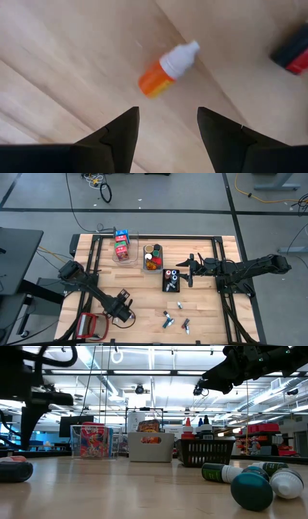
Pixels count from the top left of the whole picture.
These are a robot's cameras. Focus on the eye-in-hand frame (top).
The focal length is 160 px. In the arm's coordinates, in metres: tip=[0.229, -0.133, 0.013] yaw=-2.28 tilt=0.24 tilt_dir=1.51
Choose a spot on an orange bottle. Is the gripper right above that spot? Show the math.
Orange bottle: at (168, 67)
Where the gripper would land: (172, 96)
Offset right in the picture: about -0.003 m
Offset up in the picture: about 0.031 m
Picture right, in the arm's axes = (cos(yaw), sin(yaw)) = (cos(-2.28), sin(-2.28)) = (-0.651, -0.759)
Picture up, in the arm's axes = (-sin(yaw), cos(yaw)) = (0.759, -0.651)
Move = offset right * picture right + offset up * picture up = -0.003 * (-0.651, -0.759) + 0.031 * (0.759, -0.651) = (0.025, -0.018) m
Goal = tip + move = (0.229, -0.133) + (0.025, -0.018) = (0.254, -0.151) m
Distance to move = sqrt(0.025^2 + (-0.018)^2) = 0.031 m
Lined up (within 0.02 m)? 0.031 >= 0.02, so no
